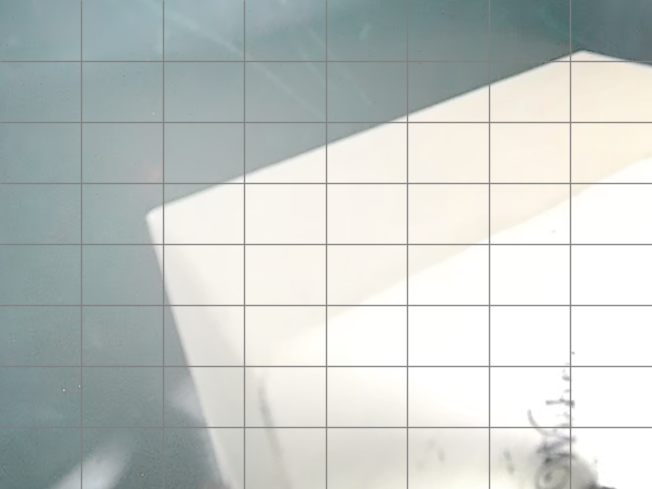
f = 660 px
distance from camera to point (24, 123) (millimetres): 74
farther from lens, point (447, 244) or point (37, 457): point (37, 457)
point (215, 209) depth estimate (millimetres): 82
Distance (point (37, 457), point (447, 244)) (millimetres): 57
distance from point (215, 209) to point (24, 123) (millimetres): 22
